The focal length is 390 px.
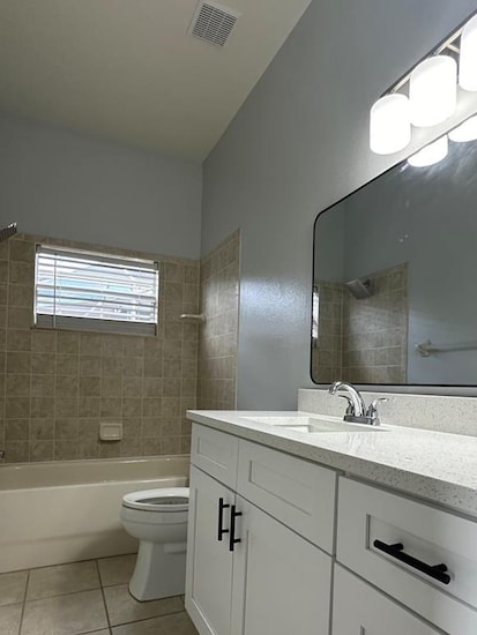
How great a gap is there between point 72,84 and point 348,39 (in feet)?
5.46

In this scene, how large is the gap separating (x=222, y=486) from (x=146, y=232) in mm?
2399

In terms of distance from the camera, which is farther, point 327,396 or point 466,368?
point 327,396

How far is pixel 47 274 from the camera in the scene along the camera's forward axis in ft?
9.28

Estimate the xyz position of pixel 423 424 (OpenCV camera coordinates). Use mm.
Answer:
(559, 332, 1154)

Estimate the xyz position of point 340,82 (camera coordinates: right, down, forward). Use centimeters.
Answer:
(42, -93, 181)

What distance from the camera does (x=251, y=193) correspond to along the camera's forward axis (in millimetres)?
2526

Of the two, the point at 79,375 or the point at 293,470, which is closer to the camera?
the point at 293,470

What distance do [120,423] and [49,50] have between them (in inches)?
87.9

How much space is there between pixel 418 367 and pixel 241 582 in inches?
32.9

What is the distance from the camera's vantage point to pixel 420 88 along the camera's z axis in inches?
51.2

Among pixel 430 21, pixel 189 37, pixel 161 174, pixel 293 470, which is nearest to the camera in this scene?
pixel 293 470

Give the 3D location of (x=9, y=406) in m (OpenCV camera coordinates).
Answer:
(-1.52, 0.62, 2.56)

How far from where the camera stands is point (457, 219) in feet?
3.96

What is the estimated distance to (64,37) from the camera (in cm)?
231

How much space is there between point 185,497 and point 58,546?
75cm

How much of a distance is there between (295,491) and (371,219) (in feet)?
3.56

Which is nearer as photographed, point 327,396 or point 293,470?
point 293,470

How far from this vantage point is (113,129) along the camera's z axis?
3010 millimetres

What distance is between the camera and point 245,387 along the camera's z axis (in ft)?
7.53

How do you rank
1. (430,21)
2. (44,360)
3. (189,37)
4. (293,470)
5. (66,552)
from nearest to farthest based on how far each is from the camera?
(293,470) < (430,21) < (66,552) < (189,37) < (44,360)

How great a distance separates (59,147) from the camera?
2.99m

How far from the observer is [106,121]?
2.93 metres
